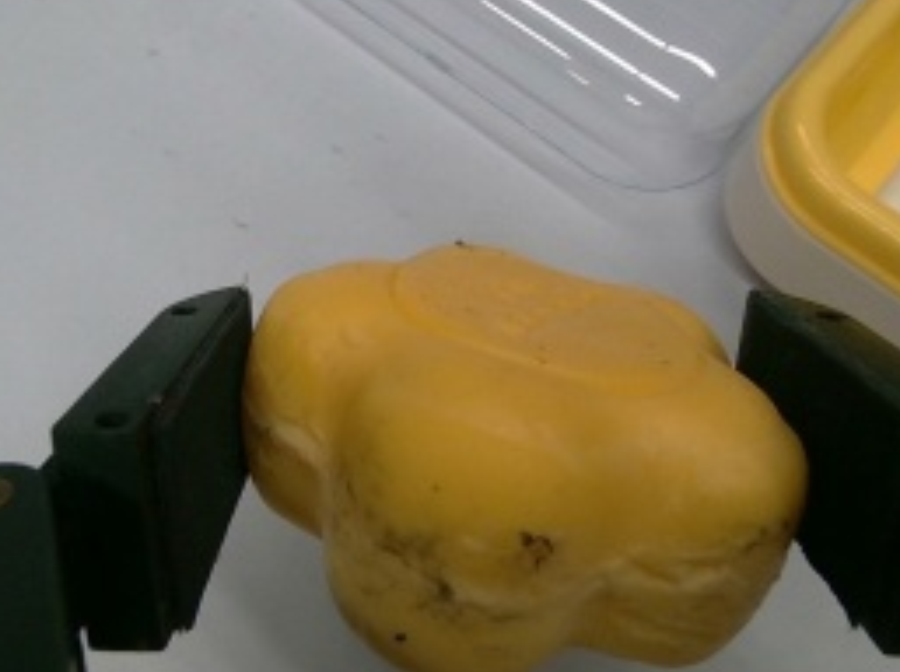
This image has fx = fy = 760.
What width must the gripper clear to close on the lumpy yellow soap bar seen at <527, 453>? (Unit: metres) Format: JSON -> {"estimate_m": 0.058}
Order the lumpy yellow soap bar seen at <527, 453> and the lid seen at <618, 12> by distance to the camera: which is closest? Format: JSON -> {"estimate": "lumpy yellow soap bar"}
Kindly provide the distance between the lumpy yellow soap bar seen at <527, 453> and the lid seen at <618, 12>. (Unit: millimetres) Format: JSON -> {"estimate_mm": 152}
